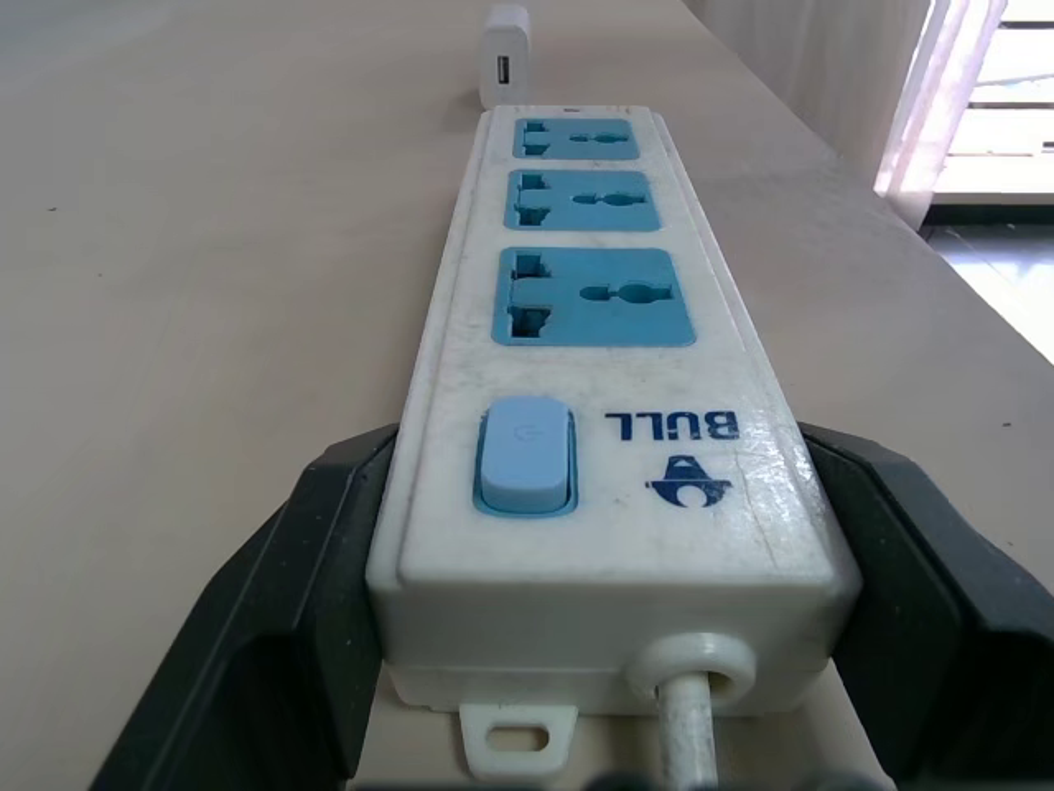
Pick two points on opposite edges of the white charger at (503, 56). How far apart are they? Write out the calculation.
Real size ≈ 2.0 cm
Edge pixels: (481, 56), (529, 56)
Apparent size = 529 − 481 = 48 px
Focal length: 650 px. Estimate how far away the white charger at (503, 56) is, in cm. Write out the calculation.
Distance = focal length × real size / apparent size = 650 × 2.0 / 48 = 27.1 cm
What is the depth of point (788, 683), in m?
0.08
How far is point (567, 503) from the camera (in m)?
0.08
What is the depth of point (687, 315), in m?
0.11
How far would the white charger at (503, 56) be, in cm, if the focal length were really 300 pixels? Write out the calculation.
Distance = focal length × real size / apparent size = 300 × 2.0 / 48 = 12.5 cm
